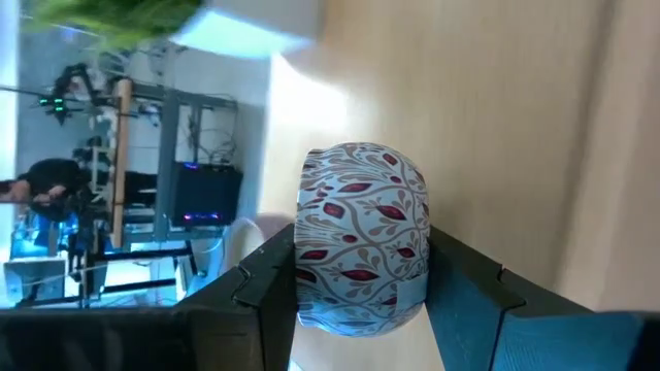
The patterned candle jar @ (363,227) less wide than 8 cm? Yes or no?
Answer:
Yes
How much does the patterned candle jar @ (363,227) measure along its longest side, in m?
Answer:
0.057 m
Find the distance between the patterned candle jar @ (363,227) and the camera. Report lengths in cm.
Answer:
8.6 cm
